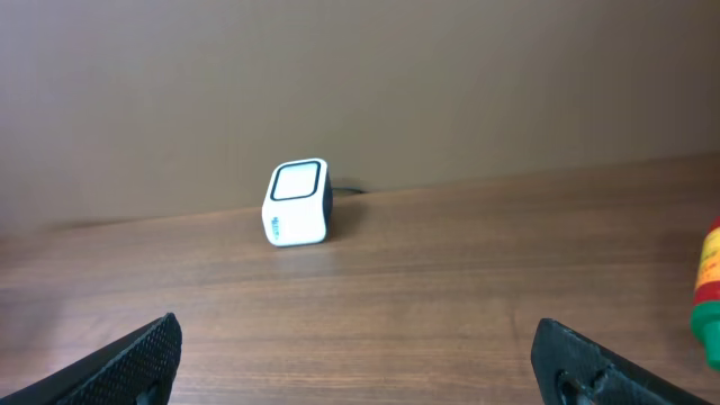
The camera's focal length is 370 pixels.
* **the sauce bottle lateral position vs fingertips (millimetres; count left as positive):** -254
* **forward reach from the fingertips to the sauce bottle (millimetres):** 138
